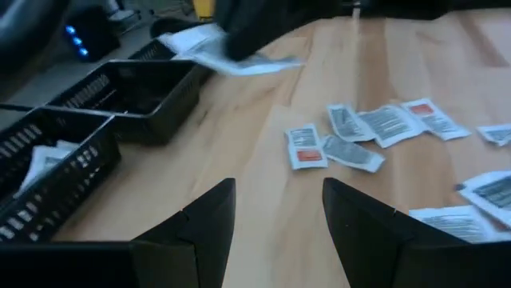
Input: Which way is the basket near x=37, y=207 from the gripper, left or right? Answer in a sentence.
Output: Horizontally, the basket near x=37, y=207 is offset from the gripper to the left.
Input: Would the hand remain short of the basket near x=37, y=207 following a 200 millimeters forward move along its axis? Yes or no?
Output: No
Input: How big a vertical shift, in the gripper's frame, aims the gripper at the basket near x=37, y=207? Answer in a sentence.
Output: From the hand camera's perspective, the basket near x=37, y=207 is offset from the gripper centerline by 59 millimeters down.
